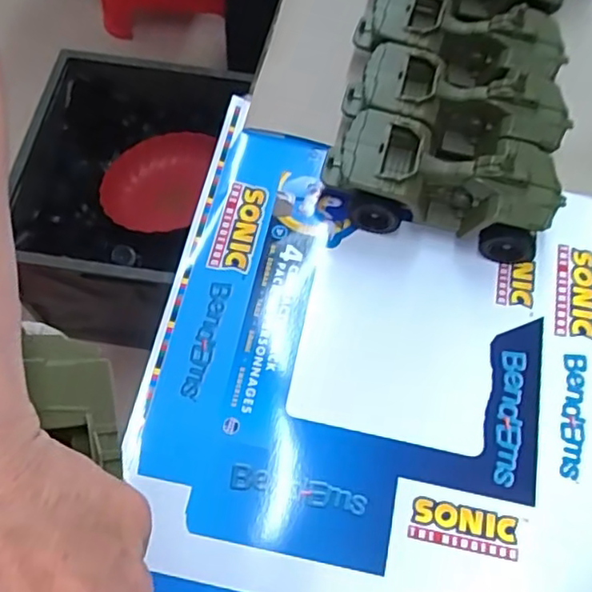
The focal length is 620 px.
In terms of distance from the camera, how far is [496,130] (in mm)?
537

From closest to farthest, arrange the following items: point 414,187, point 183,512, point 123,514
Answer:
1. point 123,514
2. point 183,512
3. point 414,187

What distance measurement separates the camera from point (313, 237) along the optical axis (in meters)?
0.542

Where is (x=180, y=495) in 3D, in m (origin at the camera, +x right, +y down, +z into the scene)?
(-0.084, 0.145, 0.453)

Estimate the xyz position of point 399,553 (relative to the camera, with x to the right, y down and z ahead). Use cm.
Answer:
(7.3, 18.1, 43.9)

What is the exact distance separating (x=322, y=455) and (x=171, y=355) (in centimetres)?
14.1

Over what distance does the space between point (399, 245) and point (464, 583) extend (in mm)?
268

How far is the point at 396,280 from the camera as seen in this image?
0.535 metres

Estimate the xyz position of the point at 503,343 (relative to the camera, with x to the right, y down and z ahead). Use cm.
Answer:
(16.9, 3.9, 50.9)

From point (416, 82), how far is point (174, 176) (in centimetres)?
69.6

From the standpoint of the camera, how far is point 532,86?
51.8 cm

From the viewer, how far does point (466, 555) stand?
1.439ft

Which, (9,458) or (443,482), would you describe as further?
(443,482)

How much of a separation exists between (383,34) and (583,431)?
38.0cm

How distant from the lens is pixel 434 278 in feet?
1.746

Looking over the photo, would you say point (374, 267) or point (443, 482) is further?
point (374, 267)

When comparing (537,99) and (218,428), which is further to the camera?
(537,99)

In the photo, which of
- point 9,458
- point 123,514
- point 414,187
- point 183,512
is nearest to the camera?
point 9,458

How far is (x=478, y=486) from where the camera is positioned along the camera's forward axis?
0.461 meters

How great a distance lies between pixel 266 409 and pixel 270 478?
0.051 metres

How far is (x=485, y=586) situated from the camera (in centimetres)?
43.1

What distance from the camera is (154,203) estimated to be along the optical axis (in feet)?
3.805

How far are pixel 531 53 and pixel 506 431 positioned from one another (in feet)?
1.093
